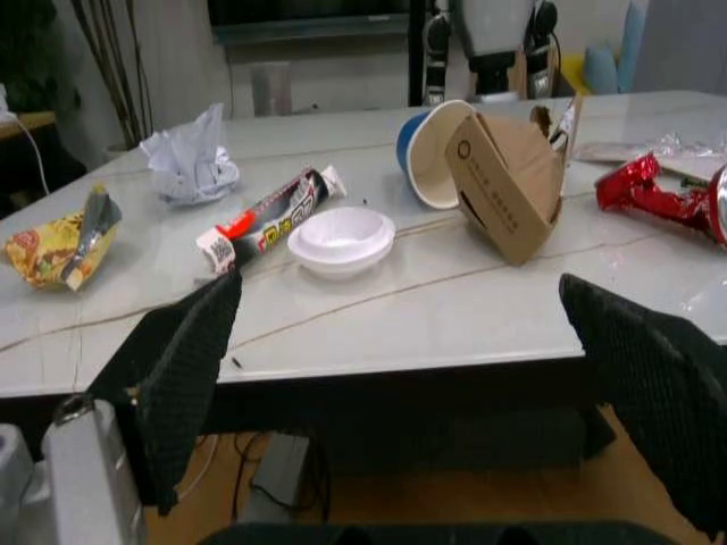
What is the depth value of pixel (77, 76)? About 243.3 cm.
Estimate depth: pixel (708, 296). 25.8 cm, roughly.
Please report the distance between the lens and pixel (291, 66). 246.4 cm or so.
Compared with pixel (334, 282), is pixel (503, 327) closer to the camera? Yes.
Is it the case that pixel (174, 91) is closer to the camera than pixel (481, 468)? No.
